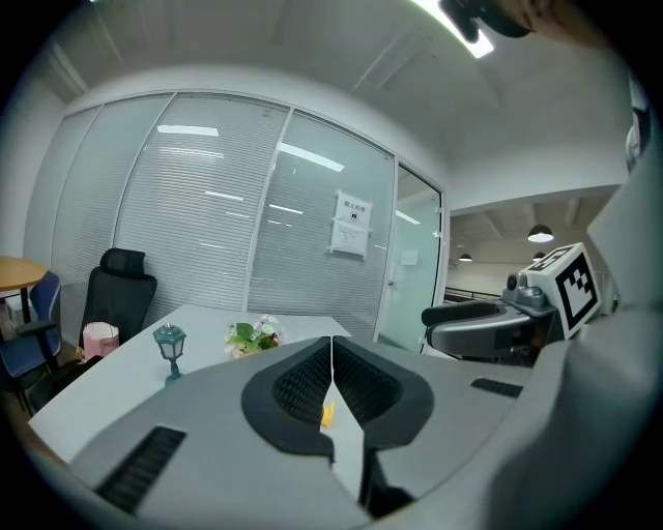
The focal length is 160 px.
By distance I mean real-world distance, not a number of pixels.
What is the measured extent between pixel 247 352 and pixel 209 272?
0.739 meters

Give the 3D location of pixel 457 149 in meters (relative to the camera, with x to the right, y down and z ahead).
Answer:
(2.076, -1.862, 1.785)

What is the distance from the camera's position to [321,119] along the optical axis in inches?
42.00

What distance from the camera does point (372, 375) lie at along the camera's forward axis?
6.5 cm

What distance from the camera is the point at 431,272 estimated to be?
1787 mm

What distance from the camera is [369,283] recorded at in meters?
1.301

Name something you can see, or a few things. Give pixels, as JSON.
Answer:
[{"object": "fan", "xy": [327, 416]}]

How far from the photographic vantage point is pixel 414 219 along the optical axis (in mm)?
1704

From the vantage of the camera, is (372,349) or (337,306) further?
(337,306)

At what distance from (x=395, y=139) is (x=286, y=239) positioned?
1.667 meters

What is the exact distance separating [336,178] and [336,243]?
53.0cm

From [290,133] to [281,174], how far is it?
0.394 meters

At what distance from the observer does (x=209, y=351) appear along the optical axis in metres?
0.440

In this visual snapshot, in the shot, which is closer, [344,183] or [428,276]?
[344,183]

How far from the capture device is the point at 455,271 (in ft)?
14.380

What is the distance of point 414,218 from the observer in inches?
67.00

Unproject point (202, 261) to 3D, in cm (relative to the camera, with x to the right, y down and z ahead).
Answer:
(-79.5, -1.2, 81.7)

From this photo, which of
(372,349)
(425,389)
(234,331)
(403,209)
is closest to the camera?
(425,389)
